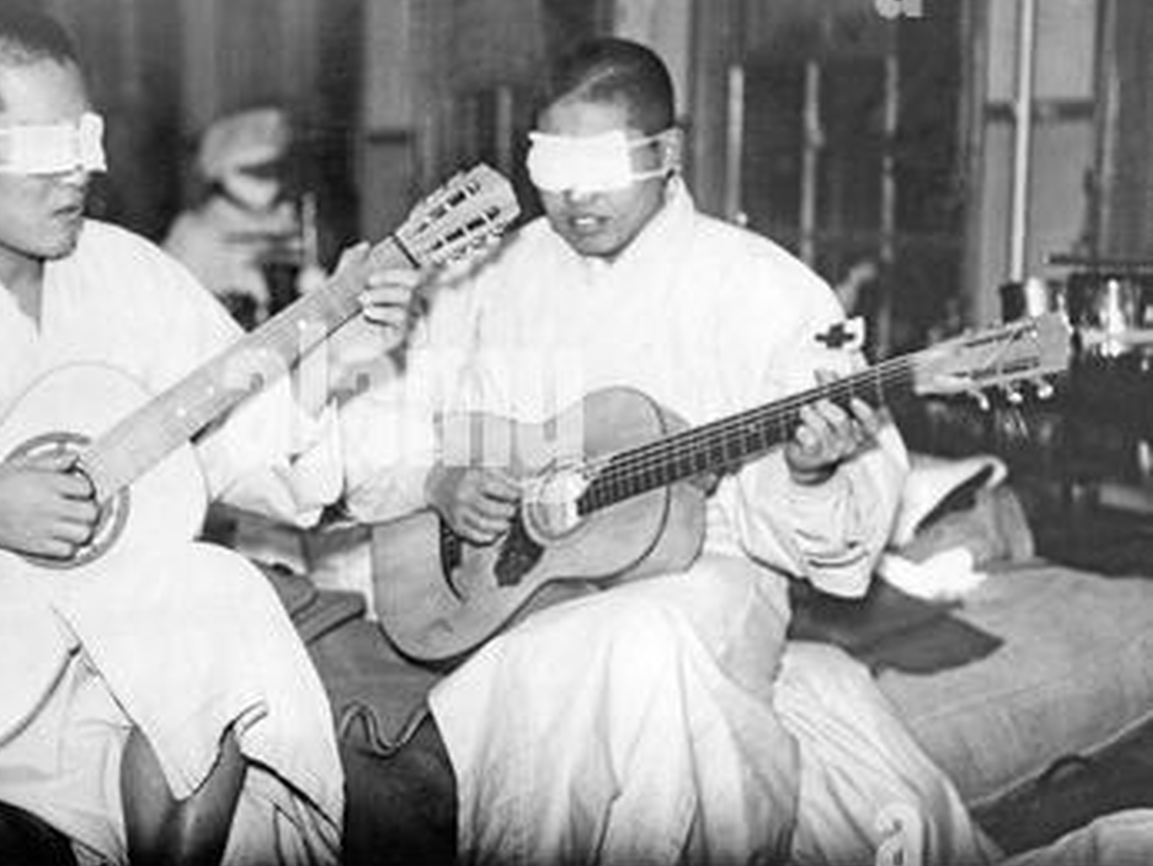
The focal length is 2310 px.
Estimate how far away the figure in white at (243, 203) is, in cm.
311.5
